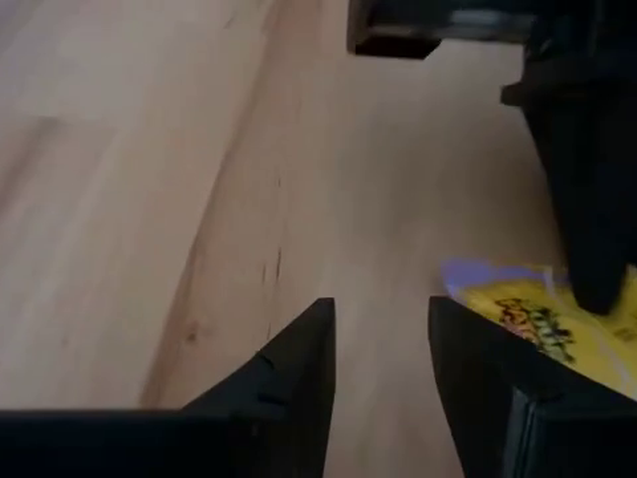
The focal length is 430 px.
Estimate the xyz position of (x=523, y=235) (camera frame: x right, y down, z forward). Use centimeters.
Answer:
(7.5, -0.1, 15.4)

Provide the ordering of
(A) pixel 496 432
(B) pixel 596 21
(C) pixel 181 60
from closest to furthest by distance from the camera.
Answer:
(A) pixel 496 432, (B) pixel 596 21, (C) pixel 181 60

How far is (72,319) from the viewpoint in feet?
0.469

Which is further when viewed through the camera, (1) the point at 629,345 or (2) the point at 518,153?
(2) the point at 518,153

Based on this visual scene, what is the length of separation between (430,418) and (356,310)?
4.0 centimetres

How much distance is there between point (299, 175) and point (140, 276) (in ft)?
0.221

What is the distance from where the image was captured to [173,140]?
174mm

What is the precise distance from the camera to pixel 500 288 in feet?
0.462

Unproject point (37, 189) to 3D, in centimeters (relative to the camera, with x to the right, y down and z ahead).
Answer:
(-10.5, -1.9, 16.5)

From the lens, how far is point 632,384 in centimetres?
11.8

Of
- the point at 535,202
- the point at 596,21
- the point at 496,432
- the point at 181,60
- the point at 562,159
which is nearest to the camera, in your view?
the point at 496,432

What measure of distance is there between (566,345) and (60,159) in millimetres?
192

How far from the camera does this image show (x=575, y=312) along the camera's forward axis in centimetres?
13.4

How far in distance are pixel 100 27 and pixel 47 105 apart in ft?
0.162

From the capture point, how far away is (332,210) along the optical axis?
159 millimetres

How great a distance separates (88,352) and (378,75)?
156 mm

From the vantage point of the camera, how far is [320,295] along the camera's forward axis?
0.476 ft

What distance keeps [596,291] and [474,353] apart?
8.4 centimetres

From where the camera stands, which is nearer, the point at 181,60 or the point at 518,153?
the point at 518,153

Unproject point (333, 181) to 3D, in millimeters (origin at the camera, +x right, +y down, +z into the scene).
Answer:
(6, -22, 165)

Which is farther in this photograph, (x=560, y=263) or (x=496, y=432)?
(x=560, y=263)

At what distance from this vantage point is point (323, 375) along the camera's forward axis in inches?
3.15

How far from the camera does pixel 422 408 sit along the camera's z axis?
12.9 cm
